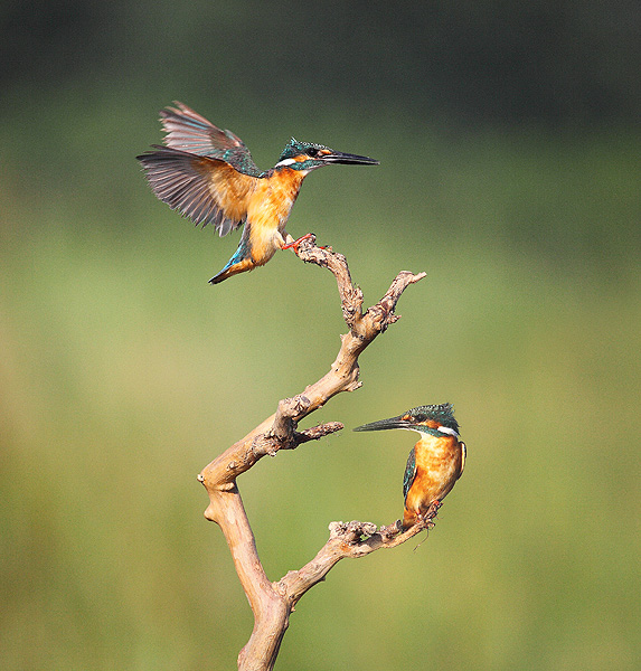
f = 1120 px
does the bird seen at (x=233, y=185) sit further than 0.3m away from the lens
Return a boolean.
True
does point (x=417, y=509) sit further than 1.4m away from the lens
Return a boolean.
False
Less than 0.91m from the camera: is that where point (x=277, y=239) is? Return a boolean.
True
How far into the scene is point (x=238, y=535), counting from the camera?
0.737m
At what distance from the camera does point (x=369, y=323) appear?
0.665m
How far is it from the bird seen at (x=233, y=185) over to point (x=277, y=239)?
0.046m
